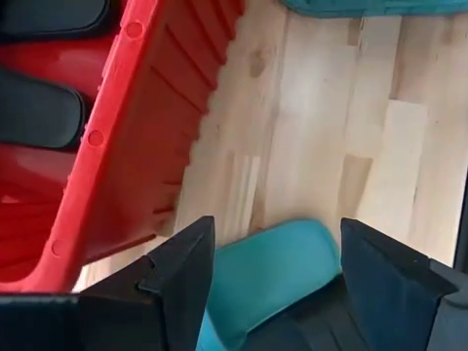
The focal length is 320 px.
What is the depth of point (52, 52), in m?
0.406
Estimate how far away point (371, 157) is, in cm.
36.0
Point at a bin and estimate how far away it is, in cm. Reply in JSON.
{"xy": [29, 185], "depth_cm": 39.9}
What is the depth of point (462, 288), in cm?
6.2
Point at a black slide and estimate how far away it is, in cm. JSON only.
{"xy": [3, 106], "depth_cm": 39.1}
